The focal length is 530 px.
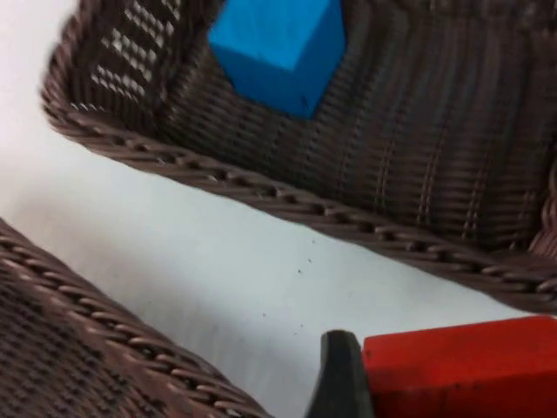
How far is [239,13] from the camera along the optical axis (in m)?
0.264

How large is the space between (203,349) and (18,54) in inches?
9.92

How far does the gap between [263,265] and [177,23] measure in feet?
0.514

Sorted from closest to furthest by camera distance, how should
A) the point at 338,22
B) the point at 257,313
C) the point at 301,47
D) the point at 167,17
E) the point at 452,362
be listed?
the point at 452,362 → the point at 301,47 → the point at 338,22 → the point at 257,313 → the point at 167,17

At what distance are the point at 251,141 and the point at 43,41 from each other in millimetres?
186

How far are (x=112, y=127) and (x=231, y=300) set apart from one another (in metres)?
0.112

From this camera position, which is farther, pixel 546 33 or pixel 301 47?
pixel 546 33

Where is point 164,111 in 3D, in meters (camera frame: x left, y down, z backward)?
(0.068, -0.069, -0.323)

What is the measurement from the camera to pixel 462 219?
0.880 ft

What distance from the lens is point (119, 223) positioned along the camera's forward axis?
326mm

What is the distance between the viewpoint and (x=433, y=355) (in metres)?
0.116

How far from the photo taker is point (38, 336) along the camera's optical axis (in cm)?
30.1

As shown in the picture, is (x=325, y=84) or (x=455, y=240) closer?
(x=455, y=240)

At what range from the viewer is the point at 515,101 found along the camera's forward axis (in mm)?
281

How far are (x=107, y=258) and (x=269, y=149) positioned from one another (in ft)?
0.387

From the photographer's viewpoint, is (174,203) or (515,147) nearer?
(515,147)

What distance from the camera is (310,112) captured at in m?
0.294

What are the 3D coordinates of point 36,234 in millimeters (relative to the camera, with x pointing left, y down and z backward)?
(150, 7, -335)

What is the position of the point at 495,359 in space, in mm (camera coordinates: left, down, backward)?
(-44, 27, -108)

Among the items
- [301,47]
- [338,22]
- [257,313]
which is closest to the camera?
[301,47]

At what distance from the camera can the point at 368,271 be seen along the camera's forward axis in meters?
0.288

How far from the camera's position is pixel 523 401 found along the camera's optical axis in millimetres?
101

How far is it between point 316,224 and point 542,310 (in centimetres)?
9.5
